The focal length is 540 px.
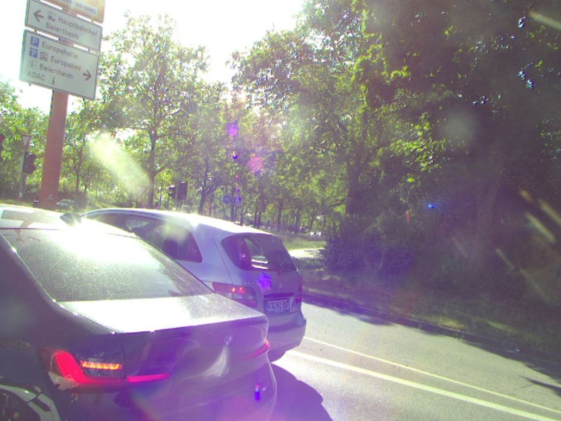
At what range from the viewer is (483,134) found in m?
12.2

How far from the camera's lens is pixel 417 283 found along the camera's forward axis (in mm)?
15186

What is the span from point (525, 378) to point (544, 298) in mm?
5353

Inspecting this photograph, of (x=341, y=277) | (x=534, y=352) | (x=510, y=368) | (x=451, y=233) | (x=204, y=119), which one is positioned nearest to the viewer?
(x=510, y=368)

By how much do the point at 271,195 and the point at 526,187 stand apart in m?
15.9

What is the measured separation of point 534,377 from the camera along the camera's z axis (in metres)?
8.10

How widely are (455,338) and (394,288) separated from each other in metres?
4.20

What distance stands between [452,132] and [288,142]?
19134 mm

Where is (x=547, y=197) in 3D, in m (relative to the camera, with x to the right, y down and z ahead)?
(7.87, -0.35, 16.59)

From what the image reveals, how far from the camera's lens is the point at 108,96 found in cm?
3343

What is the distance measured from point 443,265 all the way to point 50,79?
11.4 meters

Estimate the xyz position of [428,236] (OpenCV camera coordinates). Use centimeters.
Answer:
(438, 75, 1640)

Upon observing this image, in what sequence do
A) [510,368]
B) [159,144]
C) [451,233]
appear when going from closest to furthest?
1. [510,368]
2. [451,233]
3. [159,144]

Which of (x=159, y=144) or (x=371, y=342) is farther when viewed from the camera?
(x=159, y=144)

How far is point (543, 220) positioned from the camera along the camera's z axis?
613 inches

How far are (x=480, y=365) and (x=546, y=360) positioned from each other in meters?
2.21

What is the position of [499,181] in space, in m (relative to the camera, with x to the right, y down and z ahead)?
(5.23, -0.65, 13.39)

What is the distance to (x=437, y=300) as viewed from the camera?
13.8 metres

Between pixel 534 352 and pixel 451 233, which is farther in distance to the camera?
pixel 451 233

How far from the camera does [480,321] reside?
39.4ft

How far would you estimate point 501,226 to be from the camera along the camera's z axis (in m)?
16.5

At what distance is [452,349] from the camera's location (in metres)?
9.50

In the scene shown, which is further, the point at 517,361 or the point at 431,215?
the point at 431,215
